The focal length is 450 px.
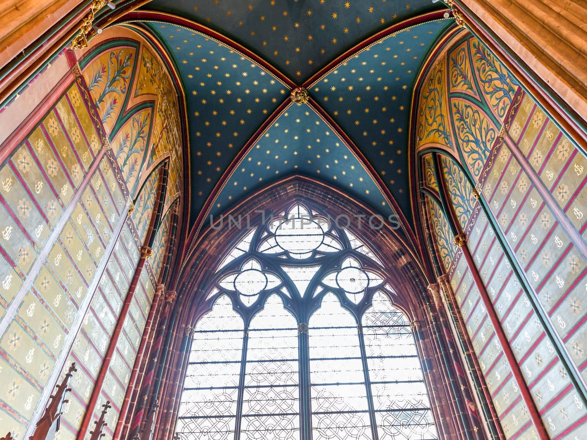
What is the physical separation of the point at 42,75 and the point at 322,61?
7490 millimetres

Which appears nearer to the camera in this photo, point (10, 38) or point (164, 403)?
point (10, 38)

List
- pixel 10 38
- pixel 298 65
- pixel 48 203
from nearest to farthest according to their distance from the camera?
1. pixel 10 38
2. pixel 48 203
3. pixel 298 65

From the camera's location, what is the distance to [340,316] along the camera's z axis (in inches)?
491

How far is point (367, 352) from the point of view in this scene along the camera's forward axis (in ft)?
37.9

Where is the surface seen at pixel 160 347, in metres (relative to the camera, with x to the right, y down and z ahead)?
(-3.09, 2.97, 10.47)

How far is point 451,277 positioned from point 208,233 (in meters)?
7.00

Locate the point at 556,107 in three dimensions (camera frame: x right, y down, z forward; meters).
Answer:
(2.69, -1.15, 4.49)

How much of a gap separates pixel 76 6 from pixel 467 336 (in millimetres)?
9449

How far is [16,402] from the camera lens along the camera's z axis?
5.63 m

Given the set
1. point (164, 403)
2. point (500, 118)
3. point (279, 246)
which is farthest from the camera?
point (279, 246)

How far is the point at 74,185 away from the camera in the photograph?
23.5 feet

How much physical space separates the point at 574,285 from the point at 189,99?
33.3 ft

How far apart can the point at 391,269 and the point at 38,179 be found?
380 inches

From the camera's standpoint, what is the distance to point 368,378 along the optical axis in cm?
1101

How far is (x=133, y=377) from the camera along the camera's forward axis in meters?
9.21

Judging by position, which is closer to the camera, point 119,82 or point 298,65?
point 119,82

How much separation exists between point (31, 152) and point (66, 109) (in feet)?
3.96

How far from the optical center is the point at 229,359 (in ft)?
37.6

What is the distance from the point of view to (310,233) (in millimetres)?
14600

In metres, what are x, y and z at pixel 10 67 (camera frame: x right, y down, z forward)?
(-2.66, -1.44, 4.26)

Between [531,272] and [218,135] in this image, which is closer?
[531,272]

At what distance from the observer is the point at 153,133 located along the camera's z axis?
1058 cm
